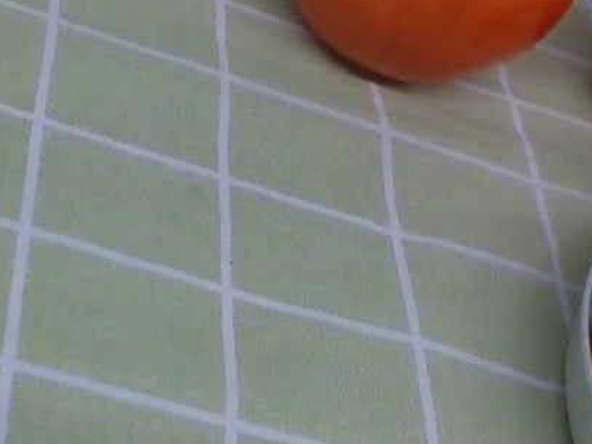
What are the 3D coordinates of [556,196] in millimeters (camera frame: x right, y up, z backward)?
(70, 6, -377)

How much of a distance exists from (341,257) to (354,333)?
0.080ft

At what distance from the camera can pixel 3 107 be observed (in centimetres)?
29.6

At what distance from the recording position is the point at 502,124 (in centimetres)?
39.3

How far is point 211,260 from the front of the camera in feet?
0.953

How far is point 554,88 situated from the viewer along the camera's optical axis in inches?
16.72

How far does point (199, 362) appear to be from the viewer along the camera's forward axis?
10.47 inches

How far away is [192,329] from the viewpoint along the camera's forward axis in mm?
272

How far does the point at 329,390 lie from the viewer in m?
0.278

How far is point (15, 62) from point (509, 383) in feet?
0.449

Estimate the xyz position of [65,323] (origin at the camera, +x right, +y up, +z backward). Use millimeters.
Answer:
(-45, -20, -256)

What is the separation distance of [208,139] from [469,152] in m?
0.085

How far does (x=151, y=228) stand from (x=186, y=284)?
0.055ft

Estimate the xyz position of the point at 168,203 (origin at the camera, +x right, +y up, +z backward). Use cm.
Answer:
(-2.9, 0.4, -29.8)

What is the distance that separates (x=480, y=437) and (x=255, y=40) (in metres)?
0.133

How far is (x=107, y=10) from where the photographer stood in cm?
34.3

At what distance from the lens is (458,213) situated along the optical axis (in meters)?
0.349
